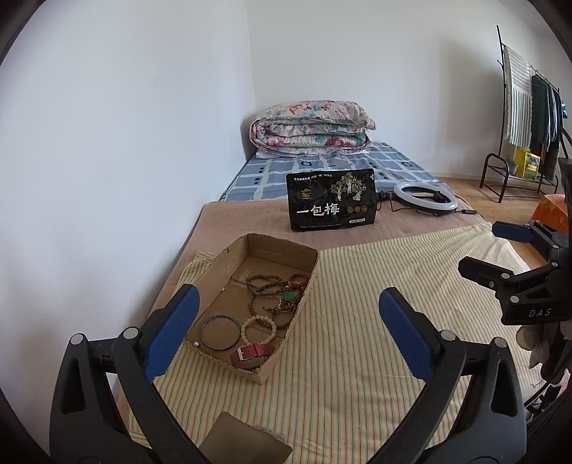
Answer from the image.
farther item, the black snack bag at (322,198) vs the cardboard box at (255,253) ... black snack bag
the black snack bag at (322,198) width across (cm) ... 15.0
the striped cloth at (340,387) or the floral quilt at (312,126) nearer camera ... striped cloth
